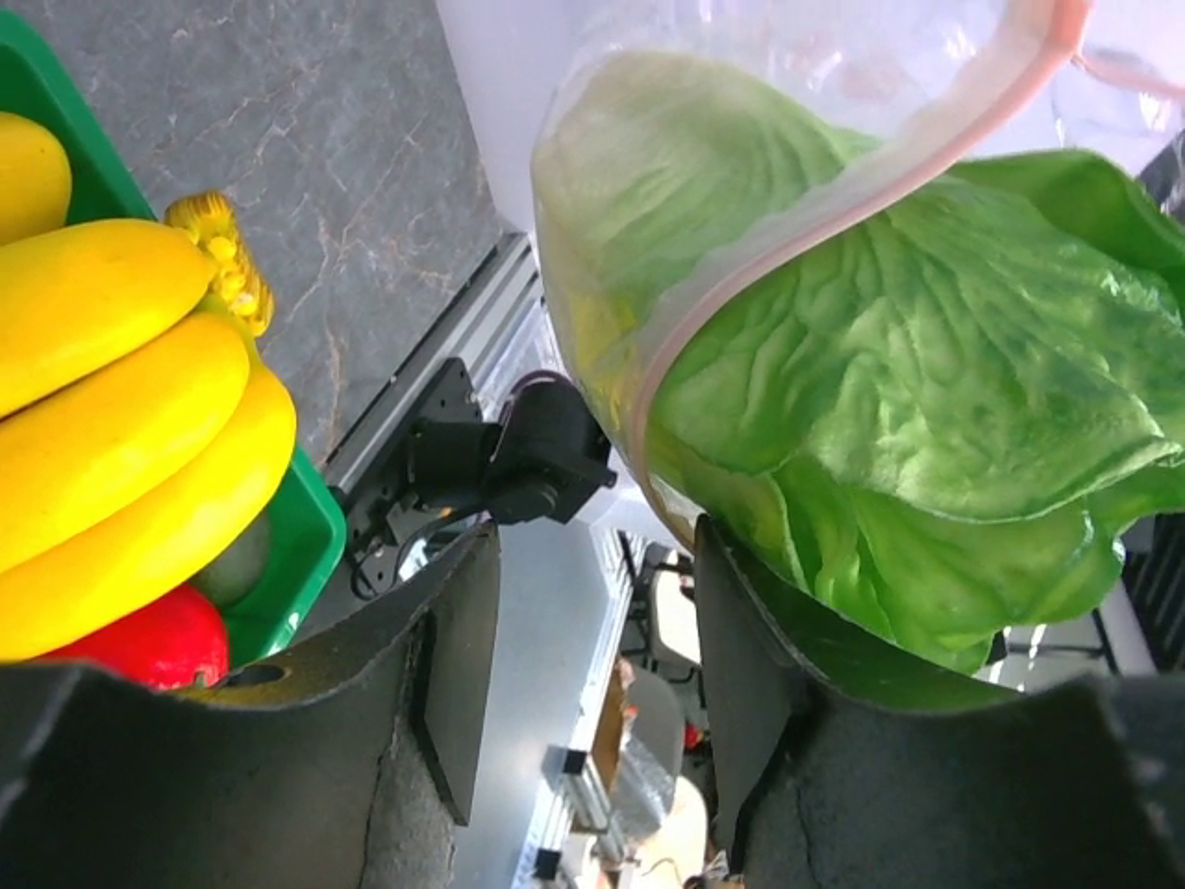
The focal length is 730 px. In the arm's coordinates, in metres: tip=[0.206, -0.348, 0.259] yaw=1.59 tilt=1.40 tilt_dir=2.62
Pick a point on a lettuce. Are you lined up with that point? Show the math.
Lettuce: pixel (891, 389)
Going straight down, the gripper lands at: (594, 538)
Offset right in the image: about -0.007 m (measured parallel to the ground, though from here the point appears right of the landing spot)
Offset up in the image: about 0.026 m
Image right, in the arm's axes = (cos(yaw), sin(yaw)) = (cos(1.59), sin(1.59)) = (-0.019, 1.000)
Image up, in the arm's axes = (-sin(yaw), cos(yaw)) = (-1.000, -0.019)
Move = offset right * image right + offset up * image up = -0.007 * (-0.019, 1.000) + 0.026 * (-1.000, -0.019) = (-0.026, -0.007) m
Target = tip + move = (0.206, -0.348) + (-0.026, -0.007) = (0.180, -0.355) m
Length of the move = sqrt((-0.026)^2 + (-0.007)^2) = 0.027 m
Lined up (within 0.02 m)? 0.027 >= 0.02, so no
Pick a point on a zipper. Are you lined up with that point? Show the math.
Zipper: pixel (834, 223)
Going straight down, the gripper lands at: (594, 538)
Offset right in the image: about -0.017 m (measured parallel to the ground, though from here the point appears right of the landing spot)
Offset up in the image: about 0.054 m
Image right, in the arm's axes = (cos(yaw), sin(yaw)) = (cos(1.59), sin(1.59)) = (-0.019, 1.000)
Image up, in the arm's axes = (-sin(yaw), cos(yaw)) = (-1.000, -0.019)
Move = offset right * image right + offset up * image up = -0.017 * (-0.019, 1.000) + 0.054 * (-1.000, -0.019) = (-0.054, -0.018) m
Target = tip + move = (0.206, -0.348) + (-0.054, -0.018) = (0.152, -0.366) m
Length of the move = sqrt((-0.054)^2 + (-0.018)^2) = 0.057 m
Lined up (within 0.02 m)? 0.057 >= 0.02, so no
